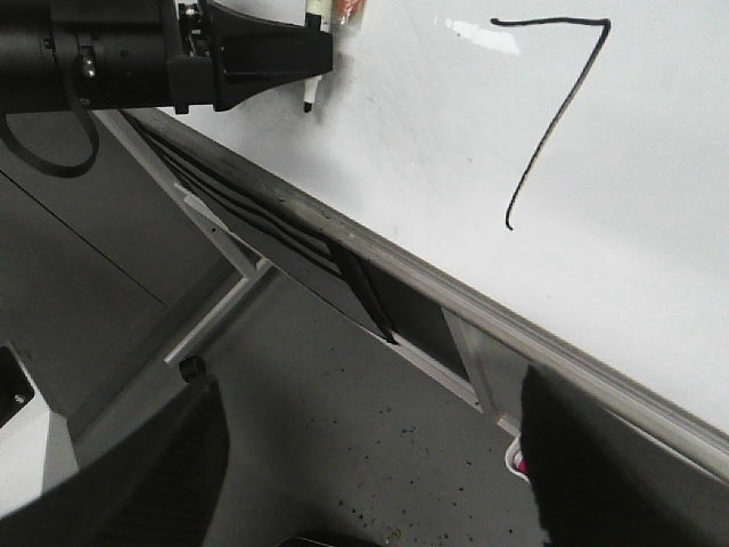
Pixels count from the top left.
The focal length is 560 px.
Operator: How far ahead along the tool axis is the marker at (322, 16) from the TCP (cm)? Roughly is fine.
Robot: The marker at (322, 16) is 25 cm ahead.
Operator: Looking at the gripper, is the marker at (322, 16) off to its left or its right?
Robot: Left, I think.
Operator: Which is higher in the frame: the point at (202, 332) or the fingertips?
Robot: In the frame, the point at (202, 332) appears higher than the fingertips.
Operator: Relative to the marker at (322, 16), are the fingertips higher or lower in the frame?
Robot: The fingertips are lower in the frame.
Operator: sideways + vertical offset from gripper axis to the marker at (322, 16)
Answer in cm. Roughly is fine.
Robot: Go 2 cm to the left and 9 cm up.
